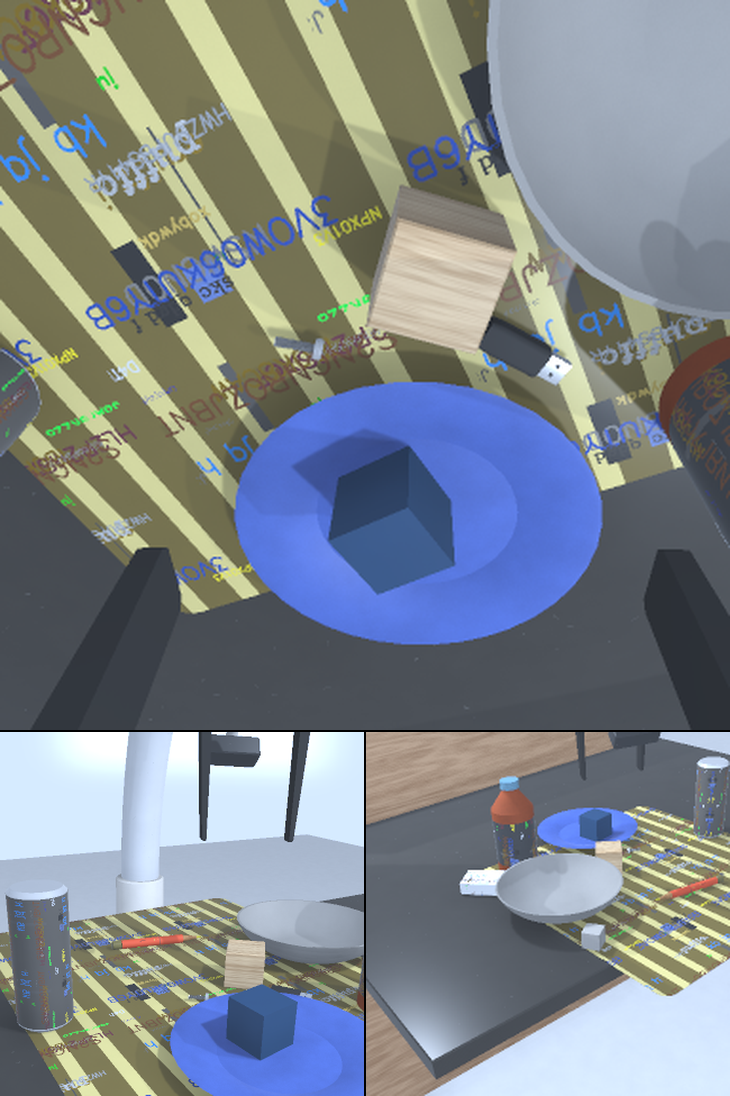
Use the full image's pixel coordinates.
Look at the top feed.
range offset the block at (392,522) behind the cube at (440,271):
2.3 inches.
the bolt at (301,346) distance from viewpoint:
10.6 inches.
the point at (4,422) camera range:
10.7 inches.
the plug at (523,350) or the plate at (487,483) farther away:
The plate.
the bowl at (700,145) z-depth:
8.5 inches.
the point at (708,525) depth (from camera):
12.5 inches.
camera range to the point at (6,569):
14.8 inches.
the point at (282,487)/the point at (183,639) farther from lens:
The point at (183,639).
